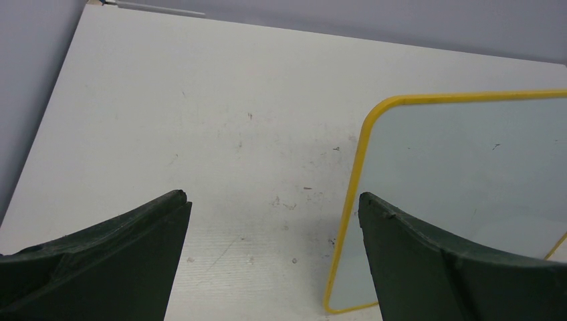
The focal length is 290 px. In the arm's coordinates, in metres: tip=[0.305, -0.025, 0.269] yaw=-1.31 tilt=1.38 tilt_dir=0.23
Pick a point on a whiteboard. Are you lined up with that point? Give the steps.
Whiteboard: pixel (461, 160)
Where the gripper would land if lowered vertically: (239, 269)
Offset right in the image ≈ 0.178 m
Offset up in the image ≈ 0.071 m
Image right, in the arm's axes = (cos(yaw), sin(yaw)) = (cos(-1.31), sin(-1.31)) = (0.258, -0.966)
Image up, in the arm's axes = (-sin(yaw), cos(yaw)) = (0.966, 0.258)
Move = offset right × image right + offset up × image up = 0.178 × (0.258, -0.966) + 0.071 × (0.966, 0.258) = (0.115, -0.154) m
New position = tip + move = (0.305, -0.025) + (0.115, -0.154) = (0.420, -0.179) m
Distance to move = √(0.115² + (-0.154)²) = 0.192 m
Lined up (within 0.02 m)? 0.192 ≥ 0.02, so no
